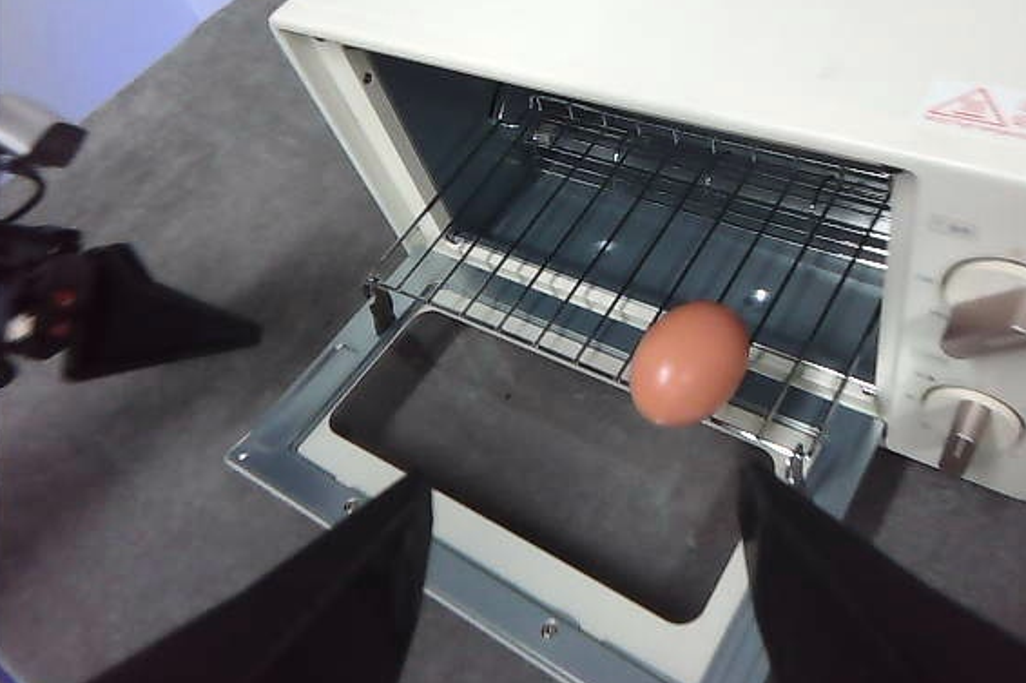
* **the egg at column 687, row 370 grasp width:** 6.1 centimeters.
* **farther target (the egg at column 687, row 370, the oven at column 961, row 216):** The egg.
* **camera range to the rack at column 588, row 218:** 50.9 centimeters.
